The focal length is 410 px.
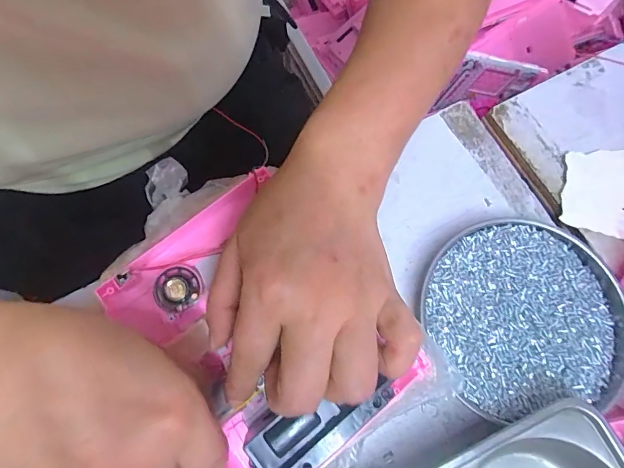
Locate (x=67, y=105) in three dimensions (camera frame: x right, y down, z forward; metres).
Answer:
(-0.128, -0.067, 0.209)

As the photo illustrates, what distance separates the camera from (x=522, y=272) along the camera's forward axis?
0.933ft

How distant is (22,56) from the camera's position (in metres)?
0.181

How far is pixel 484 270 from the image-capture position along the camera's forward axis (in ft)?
0.939

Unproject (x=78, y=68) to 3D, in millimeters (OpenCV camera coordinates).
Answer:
(-116, -82, 198)

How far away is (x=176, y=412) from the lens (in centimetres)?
15.3

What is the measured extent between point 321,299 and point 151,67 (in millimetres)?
152

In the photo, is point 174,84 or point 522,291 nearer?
point 174,84

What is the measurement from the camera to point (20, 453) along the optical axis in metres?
0.140

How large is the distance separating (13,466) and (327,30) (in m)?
0.789

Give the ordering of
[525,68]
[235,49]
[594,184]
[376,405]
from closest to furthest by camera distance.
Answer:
[376,405] → [235,49] → [594,184] → [525,68]

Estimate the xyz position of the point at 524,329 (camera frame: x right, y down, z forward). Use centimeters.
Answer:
(14.2, 6.4, 27.5)

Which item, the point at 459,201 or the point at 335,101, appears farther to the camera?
the point at 459,201

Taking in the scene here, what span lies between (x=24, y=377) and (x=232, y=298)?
0.314 ft

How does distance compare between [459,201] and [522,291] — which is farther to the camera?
[459,201]

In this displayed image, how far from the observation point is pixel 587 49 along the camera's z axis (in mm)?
831

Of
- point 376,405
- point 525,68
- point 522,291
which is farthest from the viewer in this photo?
point 525,68

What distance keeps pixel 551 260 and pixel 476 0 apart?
0.183m

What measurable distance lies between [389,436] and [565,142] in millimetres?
259

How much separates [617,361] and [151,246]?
0.313 m

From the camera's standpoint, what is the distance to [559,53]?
67.8cm

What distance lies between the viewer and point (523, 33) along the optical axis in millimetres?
671

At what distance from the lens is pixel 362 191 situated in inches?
8.54
